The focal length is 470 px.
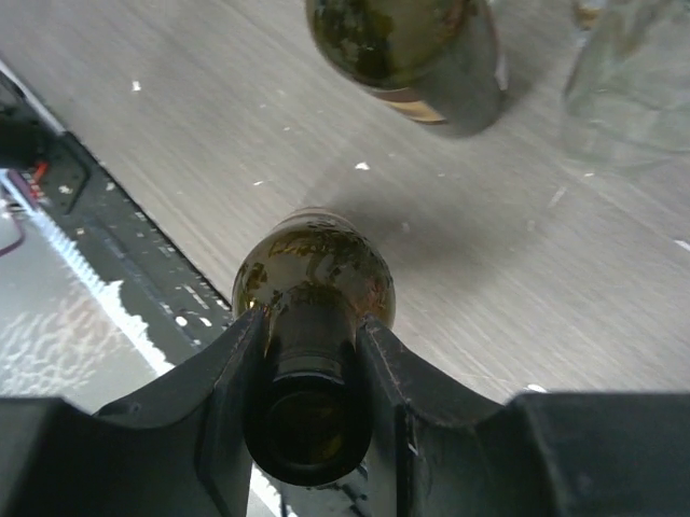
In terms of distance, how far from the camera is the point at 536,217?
35.4 cm

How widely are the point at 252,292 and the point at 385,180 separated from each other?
0.235 metres

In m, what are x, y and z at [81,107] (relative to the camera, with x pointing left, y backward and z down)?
(0.311, -0.530, -0.179)

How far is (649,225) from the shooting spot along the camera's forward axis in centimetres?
32.7

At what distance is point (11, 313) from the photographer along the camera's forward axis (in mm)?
615

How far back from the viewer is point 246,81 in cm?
43.9

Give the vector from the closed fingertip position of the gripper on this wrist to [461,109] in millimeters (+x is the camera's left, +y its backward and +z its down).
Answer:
(-81, -132, -108)

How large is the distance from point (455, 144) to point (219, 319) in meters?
0.285

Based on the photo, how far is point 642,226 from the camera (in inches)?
12.93

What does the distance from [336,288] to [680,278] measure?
0.271 metres

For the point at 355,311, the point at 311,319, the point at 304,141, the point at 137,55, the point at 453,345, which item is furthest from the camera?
the point at 137,55

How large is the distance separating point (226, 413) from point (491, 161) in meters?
0.321

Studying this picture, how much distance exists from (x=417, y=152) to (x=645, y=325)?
0.206 metres

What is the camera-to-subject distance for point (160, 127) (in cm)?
48.6

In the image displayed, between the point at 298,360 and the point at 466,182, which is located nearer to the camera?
the point at 298,360

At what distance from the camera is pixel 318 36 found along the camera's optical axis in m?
0.204

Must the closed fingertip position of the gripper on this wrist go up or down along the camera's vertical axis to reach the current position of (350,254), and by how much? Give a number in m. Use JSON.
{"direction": "up", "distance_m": 0.021}

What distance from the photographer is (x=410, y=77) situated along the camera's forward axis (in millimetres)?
205

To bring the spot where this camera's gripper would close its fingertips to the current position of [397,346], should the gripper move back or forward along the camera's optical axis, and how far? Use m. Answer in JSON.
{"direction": "back", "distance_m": 0.038}

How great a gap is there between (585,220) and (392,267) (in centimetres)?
14.8

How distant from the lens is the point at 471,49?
216 millimetres

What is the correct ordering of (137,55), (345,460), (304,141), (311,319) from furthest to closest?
(137,55), (304,141), (311,319), (345,460)

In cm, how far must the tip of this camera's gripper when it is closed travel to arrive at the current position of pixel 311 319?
0.9

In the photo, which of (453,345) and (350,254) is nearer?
(350,254)

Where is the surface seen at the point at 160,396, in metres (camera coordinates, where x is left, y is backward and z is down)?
(0.032, -0.077, 0.024)

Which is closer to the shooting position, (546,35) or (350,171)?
(546,35)

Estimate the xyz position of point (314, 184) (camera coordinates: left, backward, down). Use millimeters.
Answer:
(28, -422, -67)
